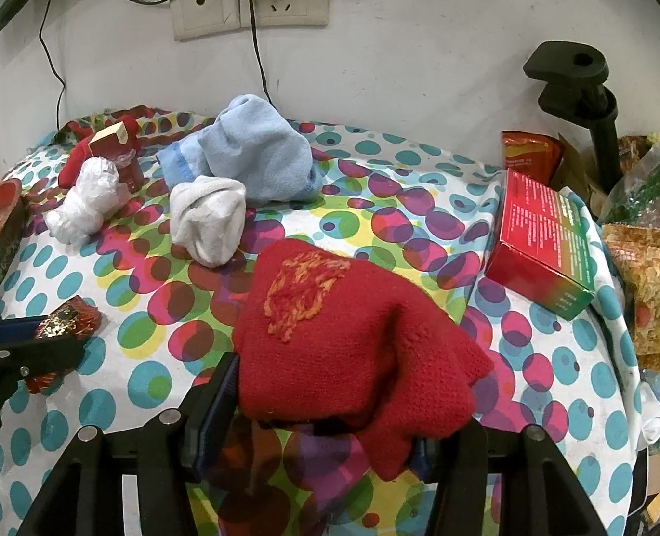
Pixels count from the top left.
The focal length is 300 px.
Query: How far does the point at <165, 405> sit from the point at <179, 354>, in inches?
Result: 1.0
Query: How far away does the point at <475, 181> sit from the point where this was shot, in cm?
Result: 23.9
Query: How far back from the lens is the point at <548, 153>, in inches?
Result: 8.8
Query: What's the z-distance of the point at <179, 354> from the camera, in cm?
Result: 12.3
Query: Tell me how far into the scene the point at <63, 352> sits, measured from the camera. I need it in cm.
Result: 9.9
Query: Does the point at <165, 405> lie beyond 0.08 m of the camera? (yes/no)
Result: Yes
